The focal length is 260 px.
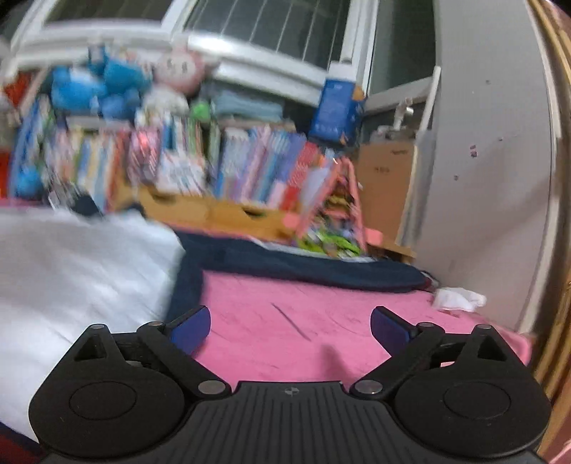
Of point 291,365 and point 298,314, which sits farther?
point 298,314

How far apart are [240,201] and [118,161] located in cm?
34.0

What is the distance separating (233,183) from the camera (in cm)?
66.6

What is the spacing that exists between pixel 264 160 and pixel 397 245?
0.408 metres

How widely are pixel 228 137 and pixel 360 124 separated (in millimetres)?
416

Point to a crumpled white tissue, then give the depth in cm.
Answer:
[458,298], 36.4 cm

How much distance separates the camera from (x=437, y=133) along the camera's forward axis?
532 mm

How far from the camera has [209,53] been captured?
66.8 cm

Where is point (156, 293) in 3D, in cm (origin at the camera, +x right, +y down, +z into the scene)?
(-10.7, 3.8, 19.0)

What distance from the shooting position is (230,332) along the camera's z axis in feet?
0.622

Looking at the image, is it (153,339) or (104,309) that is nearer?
(153,339)

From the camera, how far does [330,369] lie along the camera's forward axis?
0.170 m

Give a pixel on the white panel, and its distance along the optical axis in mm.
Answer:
(82, 268), 191 mm

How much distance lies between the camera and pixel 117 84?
19.43 inches

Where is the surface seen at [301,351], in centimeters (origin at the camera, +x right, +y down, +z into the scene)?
(0.7, 7.9, 18.7)

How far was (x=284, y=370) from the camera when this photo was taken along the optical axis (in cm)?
15.8

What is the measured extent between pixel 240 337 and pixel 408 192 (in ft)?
1.771

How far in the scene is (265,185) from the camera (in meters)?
0.716

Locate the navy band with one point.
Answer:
(303,266)

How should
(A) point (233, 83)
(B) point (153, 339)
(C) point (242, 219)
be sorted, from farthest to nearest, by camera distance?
(A) point (233, 83) > (C) point (242, 219) > (B) point (153, 339)
